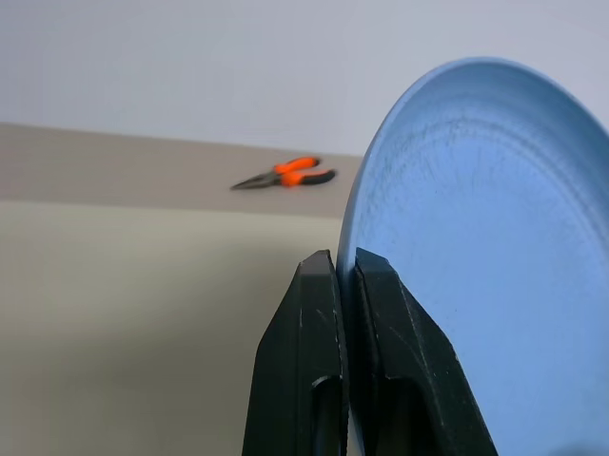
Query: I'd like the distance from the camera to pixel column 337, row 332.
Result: 2.6 inches.
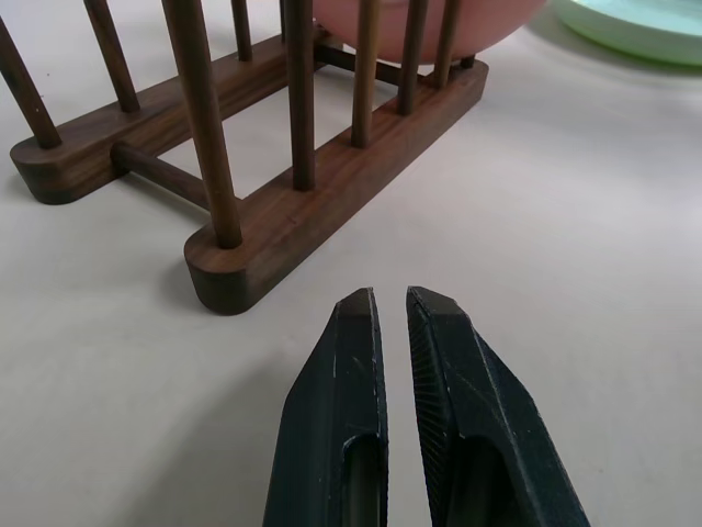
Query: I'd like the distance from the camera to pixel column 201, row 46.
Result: 4.0 inches.
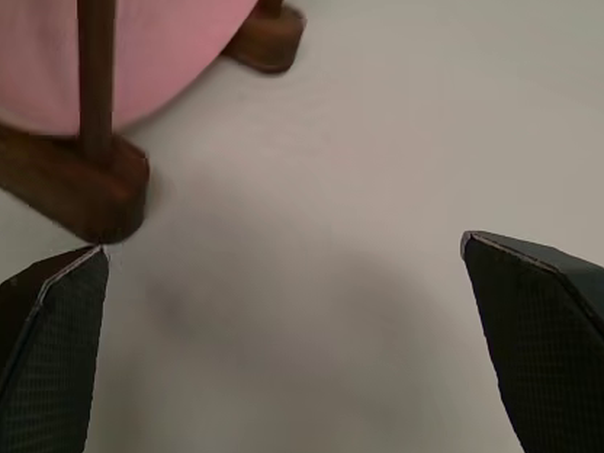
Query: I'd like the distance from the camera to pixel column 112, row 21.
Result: 4.6 inches.
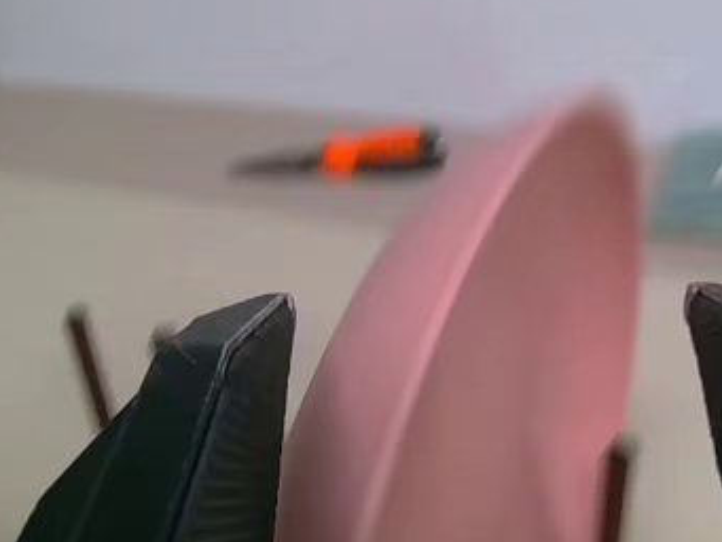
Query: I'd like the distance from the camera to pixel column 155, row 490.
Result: 2.5 inches.
